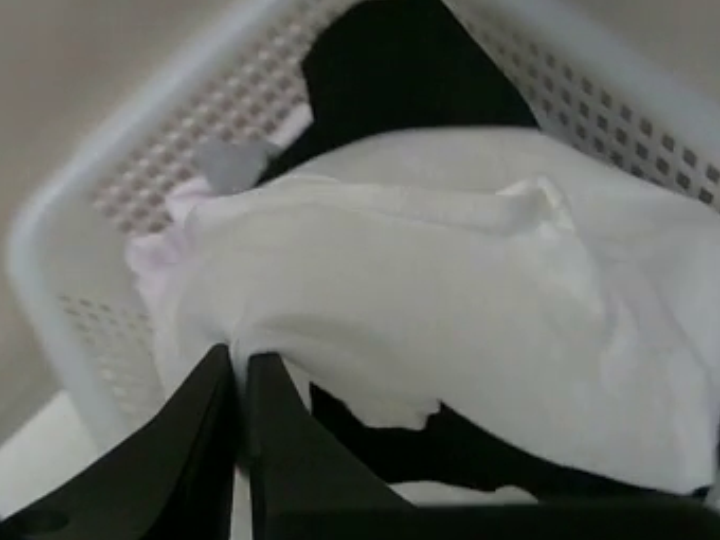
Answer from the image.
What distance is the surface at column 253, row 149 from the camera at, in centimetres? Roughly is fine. About 39 cm.
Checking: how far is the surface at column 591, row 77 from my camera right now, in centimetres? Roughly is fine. About 33 cm.
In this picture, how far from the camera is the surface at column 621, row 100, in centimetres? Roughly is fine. About 32 cm.
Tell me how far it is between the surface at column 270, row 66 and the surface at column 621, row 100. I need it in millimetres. About 163 mm.
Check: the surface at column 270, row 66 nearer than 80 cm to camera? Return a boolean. True
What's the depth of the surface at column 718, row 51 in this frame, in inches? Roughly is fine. About 11 in.
